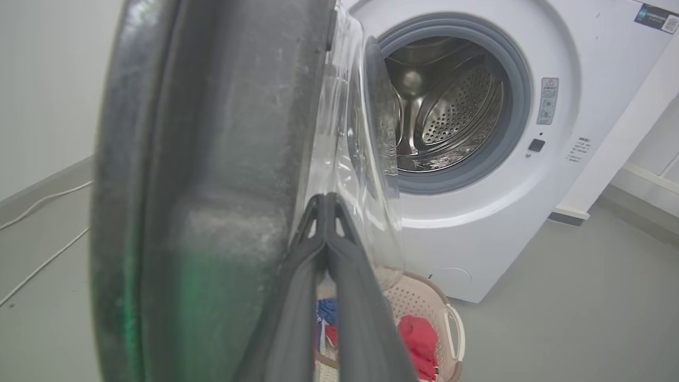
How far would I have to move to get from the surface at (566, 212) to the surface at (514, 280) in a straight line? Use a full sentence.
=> Measured in 3D, the distance from the surface at (566, 212) to the surface at (514, 280) is 57.3 cm.
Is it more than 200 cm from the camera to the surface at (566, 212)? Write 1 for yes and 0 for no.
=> 0
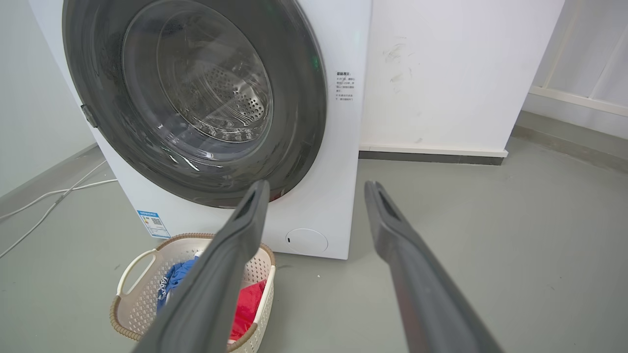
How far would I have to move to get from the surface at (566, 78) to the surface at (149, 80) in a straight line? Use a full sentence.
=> Measured in 3D, the distance from the surface at (566, 78) to the surface at (149, 80) is 181.8 cm.
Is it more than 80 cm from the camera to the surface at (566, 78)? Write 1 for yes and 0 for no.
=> 1
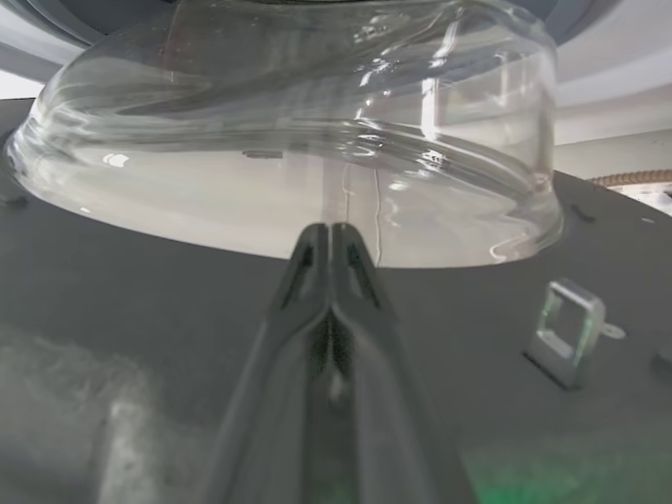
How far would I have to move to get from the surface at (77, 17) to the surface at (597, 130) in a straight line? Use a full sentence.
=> Measured in 3D, the distance from the surface at (77, 17) to the surface at (597, 130) is 48.3 cm.
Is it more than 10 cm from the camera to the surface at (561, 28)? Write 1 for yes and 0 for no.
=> 1
